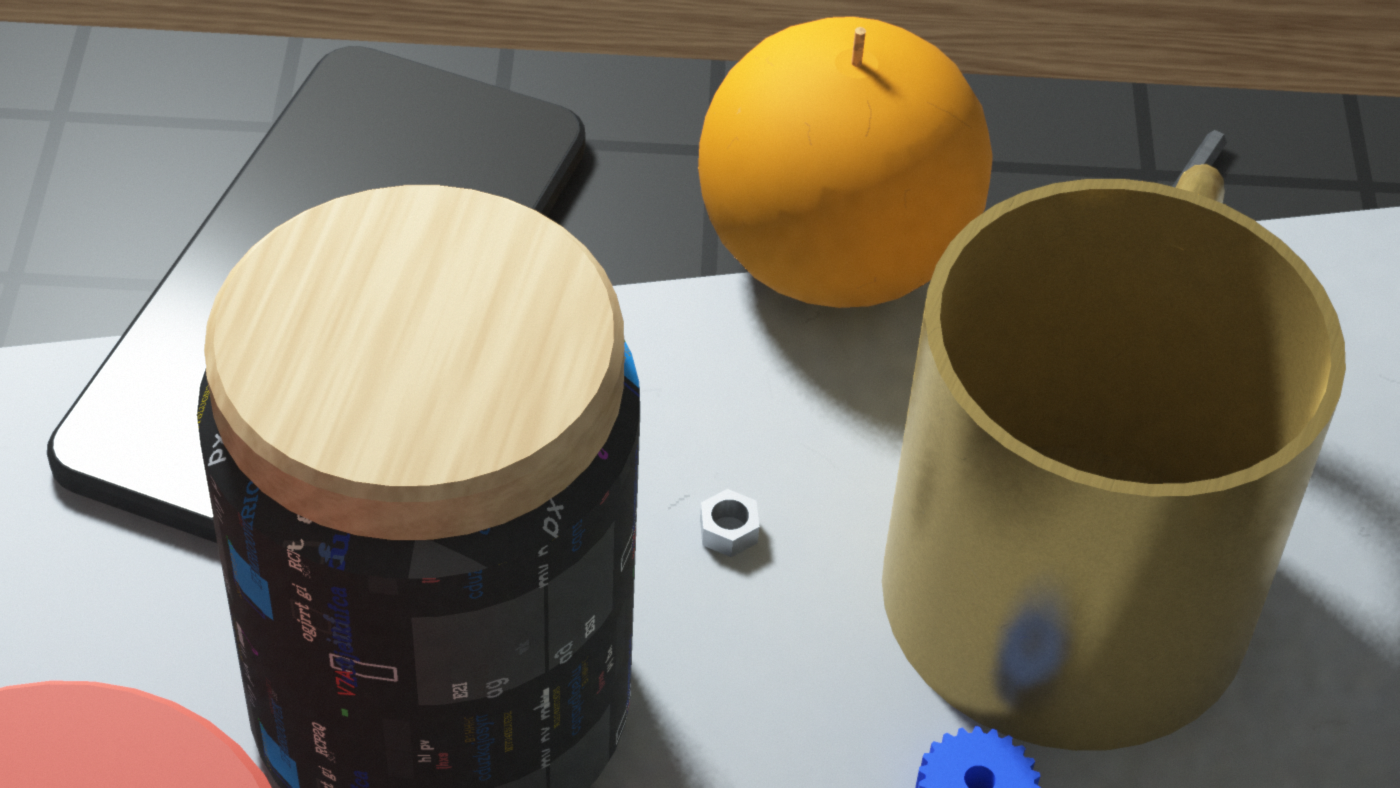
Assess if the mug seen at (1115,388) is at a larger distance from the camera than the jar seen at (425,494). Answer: Yes.
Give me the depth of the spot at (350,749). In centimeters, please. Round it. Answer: 50 centimeters.
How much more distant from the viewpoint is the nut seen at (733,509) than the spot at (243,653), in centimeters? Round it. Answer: 8 centimeters.
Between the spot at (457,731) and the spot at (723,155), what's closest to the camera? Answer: The spot at (457,731).
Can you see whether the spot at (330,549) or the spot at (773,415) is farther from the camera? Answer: The spot at (773,415).
